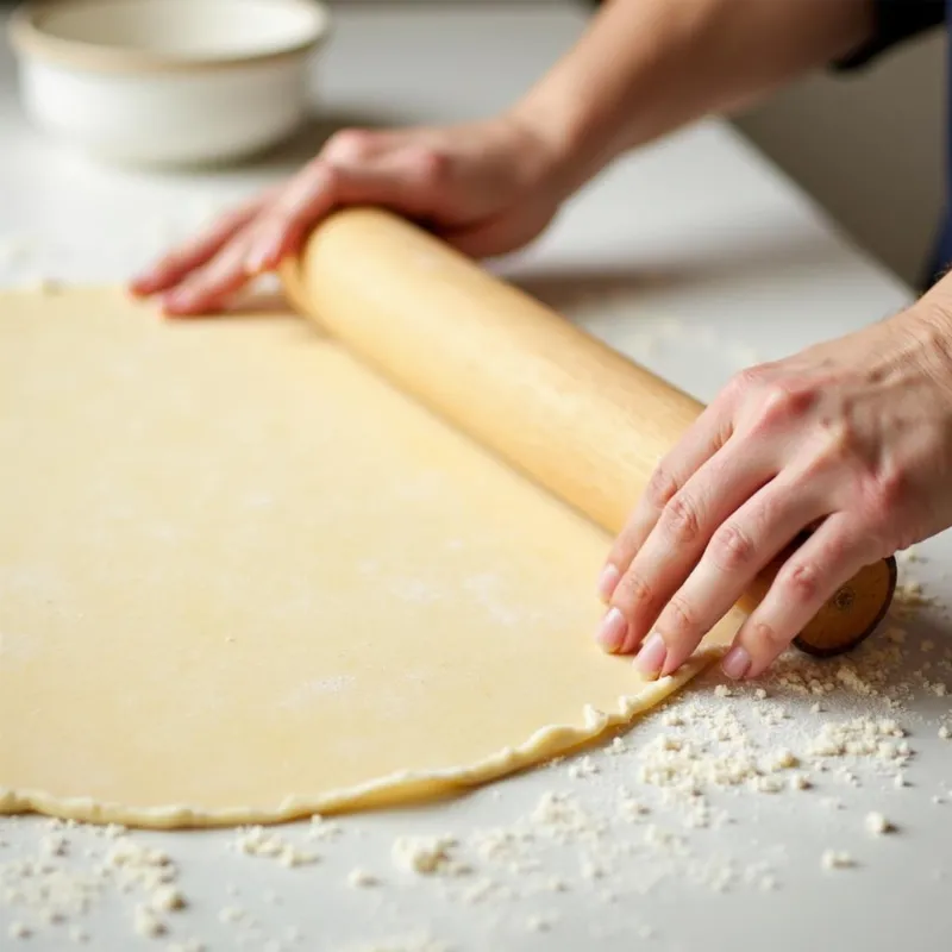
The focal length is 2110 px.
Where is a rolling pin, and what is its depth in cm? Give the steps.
Location: (524, 380)
Endpoints: (309, 237), (876, 622)
Apparent size = √((876 - 309)² + (622 - 237)²) = 685 px
True size ≈ 29.0 cm
Distance from the camera = focal length × true size / apparent size = 2110 × 29.0 / 685 = 89.3 cm
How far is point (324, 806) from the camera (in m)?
0.691
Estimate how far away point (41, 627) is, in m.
0.772
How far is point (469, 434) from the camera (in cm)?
92.0
